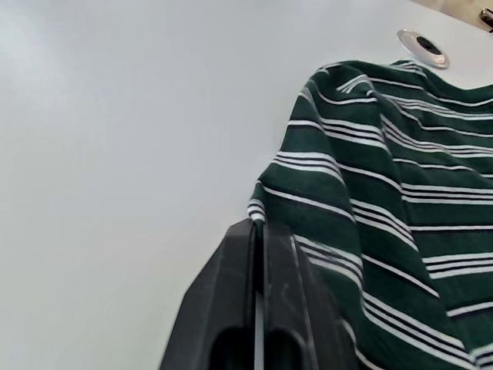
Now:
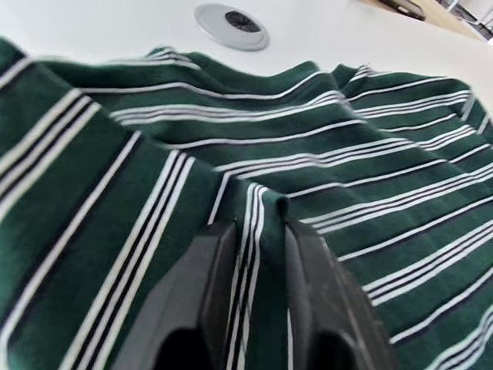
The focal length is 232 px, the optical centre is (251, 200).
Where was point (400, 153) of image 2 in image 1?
out of view
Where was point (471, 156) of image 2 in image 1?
out of view
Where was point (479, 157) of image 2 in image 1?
out of view
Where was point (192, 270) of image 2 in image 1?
on the gripper
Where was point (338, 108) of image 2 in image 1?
out of view
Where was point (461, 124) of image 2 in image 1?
out of view
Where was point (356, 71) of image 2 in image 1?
out of view
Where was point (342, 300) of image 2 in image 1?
on the gripper
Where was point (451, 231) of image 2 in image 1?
out of view
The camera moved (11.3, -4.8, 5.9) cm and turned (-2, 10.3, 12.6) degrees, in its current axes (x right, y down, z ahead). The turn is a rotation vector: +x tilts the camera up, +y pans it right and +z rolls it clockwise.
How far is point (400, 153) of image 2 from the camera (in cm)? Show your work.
Match in image 1: out of view, so can't triangulate
Depth ≈ 14.8 cm
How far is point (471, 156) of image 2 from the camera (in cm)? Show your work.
Match in image 1: out of view, so can't triangulate
Depth ≈ 18.2 cm
